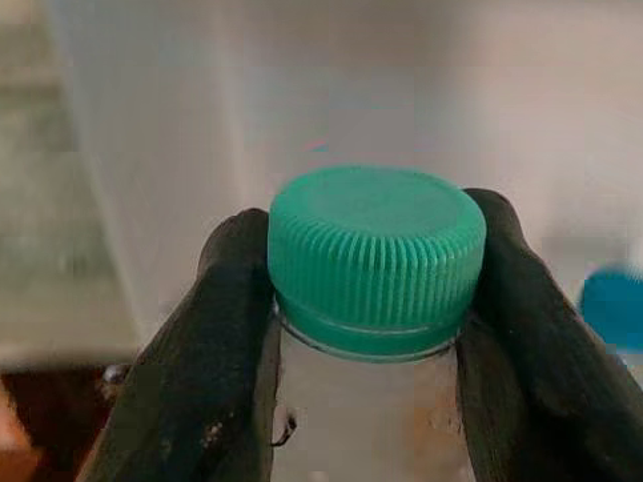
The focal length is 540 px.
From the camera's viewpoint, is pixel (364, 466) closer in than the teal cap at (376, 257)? Nope.
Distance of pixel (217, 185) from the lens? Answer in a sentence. Pixel (217, 185) appears at a camera distance of 11.1 in.
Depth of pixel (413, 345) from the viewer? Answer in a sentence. In this image, the depth of pixel (413, 345) is roughly 2.9 in.
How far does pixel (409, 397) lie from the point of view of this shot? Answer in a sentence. Pixel (409, 397) appears at a camera distance of 3.2 in.
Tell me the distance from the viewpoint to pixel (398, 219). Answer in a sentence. Measured from the camera, pixel (398, 219) is 2.9 in away.
